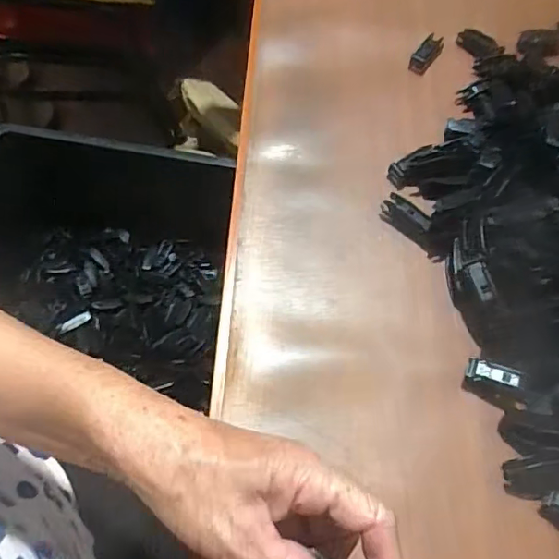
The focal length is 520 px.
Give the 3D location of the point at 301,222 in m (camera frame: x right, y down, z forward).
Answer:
(0.018, -0.046, 0.419)

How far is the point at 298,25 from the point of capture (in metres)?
0.53

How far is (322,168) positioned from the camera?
0.45 m

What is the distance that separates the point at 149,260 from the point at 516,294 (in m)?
0.73

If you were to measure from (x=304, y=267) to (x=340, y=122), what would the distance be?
159 millimetres

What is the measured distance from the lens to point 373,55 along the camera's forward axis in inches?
20.23

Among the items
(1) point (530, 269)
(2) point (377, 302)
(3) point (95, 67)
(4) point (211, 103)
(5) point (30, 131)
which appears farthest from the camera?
(4) point (211, 103)

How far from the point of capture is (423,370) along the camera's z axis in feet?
1.23

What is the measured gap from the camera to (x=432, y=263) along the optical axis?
0.41 metres

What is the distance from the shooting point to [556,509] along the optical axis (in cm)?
32.5

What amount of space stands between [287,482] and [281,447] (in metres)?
0.01

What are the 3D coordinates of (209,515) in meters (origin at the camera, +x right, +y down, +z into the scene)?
(-0.029, 0.097, 0.222)

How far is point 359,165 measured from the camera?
45.4cm

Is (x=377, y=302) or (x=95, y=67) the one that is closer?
(x=377, y=302)

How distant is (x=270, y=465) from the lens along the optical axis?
0.23m

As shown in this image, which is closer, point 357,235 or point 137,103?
point 357,235

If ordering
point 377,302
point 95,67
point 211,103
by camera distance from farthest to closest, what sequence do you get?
point 211,103 > point 95,67 > point 377,302

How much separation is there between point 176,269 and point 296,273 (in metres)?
0.60

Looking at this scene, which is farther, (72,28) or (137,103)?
(137,103)

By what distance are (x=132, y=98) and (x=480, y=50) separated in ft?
2.18

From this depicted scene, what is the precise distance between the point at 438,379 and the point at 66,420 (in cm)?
24.5

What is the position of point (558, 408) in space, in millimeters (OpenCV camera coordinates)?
(182, 84, 337)

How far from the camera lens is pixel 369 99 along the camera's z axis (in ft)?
1.61
